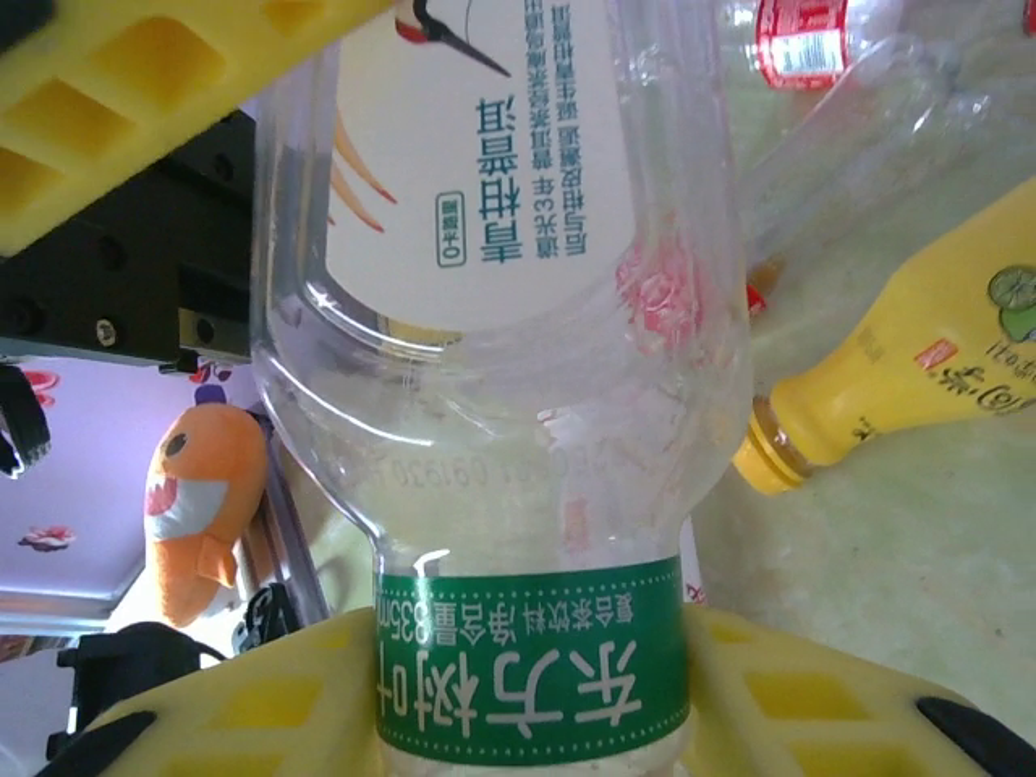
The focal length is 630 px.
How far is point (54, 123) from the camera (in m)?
0.063
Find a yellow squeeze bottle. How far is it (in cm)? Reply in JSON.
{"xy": [941, 352], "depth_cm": 21.2}
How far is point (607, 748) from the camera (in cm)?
6.7
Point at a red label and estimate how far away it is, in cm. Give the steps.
Pixel: (800, 33)
Edge pixels: (758, 45), (847, 45)
Apparent size = 847 − 758 = 89 px
Real size ≈ 4.2 cm
Depth = focal length × real size / apparent size = 630 × 4.2 / 89 = 29.7 cm
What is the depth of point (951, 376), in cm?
21.3
